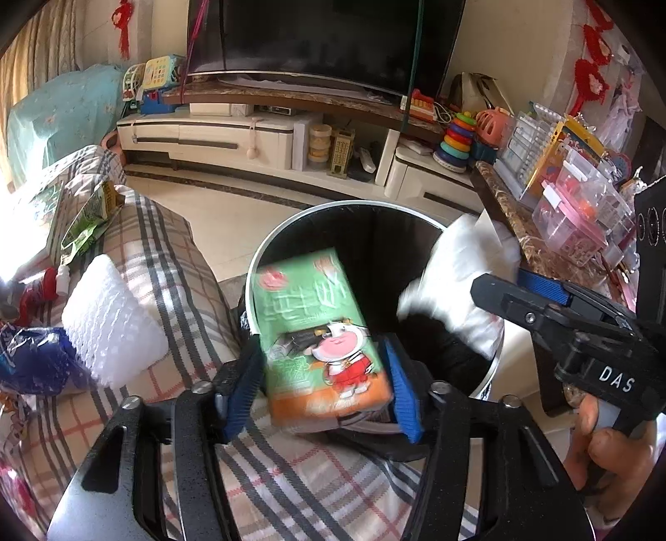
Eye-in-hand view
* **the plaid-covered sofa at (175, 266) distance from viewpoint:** 19.9 cm.
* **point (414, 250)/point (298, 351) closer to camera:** Point (298, 351).
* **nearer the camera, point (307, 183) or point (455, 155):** Point (455, 155).
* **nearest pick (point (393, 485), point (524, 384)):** Point (393, 485).
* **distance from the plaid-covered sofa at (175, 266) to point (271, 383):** 15.7 cm.
